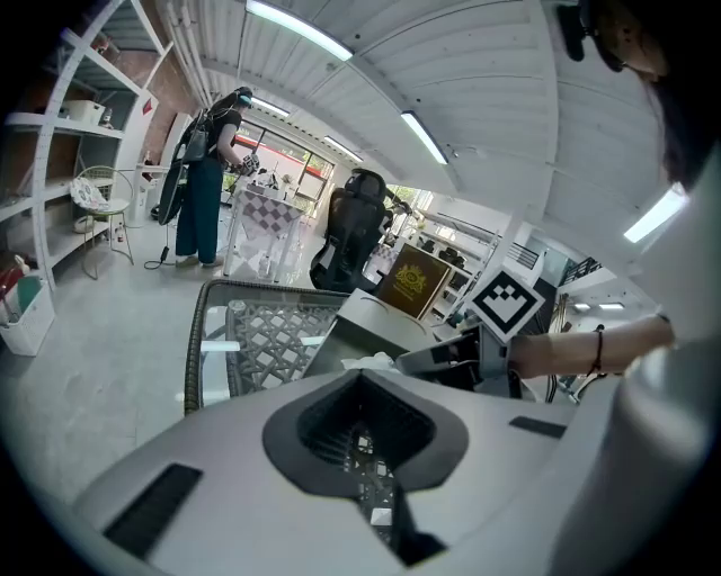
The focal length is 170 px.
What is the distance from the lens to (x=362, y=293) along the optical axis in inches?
18.17

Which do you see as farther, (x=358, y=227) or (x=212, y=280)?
(x=358, y=227)

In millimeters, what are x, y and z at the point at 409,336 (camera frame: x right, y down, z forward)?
(109, 108, 349)

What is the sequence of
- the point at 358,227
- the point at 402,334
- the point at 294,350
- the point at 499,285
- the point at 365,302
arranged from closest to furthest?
1. the point at 499,285
2. the point at 294,350
3. the point at 402,334
4. the point at 365,302
5. the point at 358,227

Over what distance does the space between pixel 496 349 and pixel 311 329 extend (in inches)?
11.94

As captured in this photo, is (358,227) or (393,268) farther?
(358,227)

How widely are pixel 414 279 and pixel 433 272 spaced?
0.059 meters

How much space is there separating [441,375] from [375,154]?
16.011 ft

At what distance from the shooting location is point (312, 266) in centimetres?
122.4

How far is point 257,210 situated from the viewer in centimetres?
121.8

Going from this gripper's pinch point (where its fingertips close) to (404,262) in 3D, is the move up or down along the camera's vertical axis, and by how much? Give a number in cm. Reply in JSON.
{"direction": "up", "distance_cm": 12.6}

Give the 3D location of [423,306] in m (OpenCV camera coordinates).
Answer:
(0.180, 0.056, 0.458)

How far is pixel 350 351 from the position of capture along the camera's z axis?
0.976 feet

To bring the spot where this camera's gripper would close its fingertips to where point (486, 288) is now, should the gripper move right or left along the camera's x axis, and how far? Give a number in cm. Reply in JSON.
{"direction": "right", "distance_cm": 13.3}

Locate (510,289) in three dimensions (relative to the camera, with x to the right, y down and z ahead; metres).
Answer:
(0.162, 0.003, 0.145)

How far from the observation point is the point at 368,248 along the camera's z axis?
101.3 centimetres

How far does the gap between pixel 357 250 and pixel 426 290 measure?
0.670 metres

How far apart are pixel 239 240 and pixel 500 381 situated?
8.912 feet

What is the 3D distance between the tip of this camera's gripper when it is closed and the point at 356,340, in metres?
0.207

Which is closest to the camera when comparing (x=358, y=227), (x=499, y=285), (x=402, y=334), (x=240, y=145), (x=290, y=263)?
(x=499, y=285)

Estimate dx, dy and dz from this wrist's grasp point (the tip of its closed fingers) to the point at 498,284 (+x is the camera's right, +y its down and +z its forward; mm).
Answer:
(145, -56, 46)

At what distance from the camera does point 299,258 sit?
2738 millimetres

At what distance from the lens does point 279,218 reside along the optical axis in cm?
135.9

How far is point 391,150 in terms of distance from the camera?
10.778 ft

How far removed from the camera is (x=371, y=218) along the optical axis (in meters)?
0.920

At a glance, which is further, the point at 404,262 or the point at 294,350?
the point at 404,262

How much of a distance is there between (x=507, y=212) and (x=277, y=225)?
4187mm
